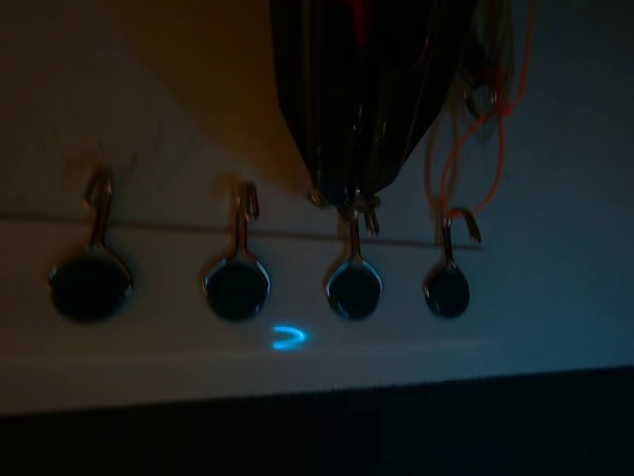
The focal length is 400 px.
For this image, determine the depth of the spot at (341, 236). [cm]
12.5 cm

